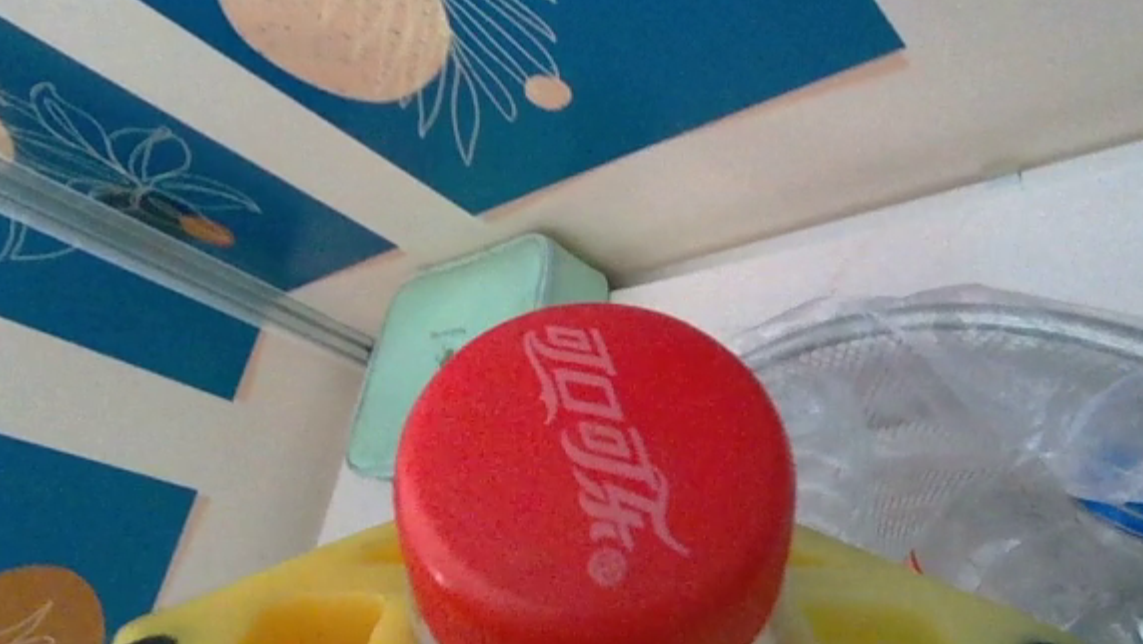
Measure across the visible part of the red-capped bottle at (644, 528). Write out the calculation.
Real size ≈ 2.9 cm
Edge pixels: (398, 528), (790, 528)
Apparent size = 790 − 398 = 392 px
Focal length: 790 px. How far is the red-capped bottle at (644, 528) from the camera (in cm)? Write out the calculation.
Distance from the camera = focal length × real size / apparent size = 790 × 2.9 / 392 = 5.8 cm
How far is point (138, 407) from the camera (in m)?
0.872
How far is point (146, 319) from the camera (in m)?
0.897
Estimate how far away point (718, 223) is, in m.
0.679
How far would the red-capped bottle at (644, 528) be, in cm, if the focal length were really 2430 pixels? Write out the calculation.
Distance from the camera = focal length × real size / apparent size = 2430 × 2.9 / 392 = 18.0 cm
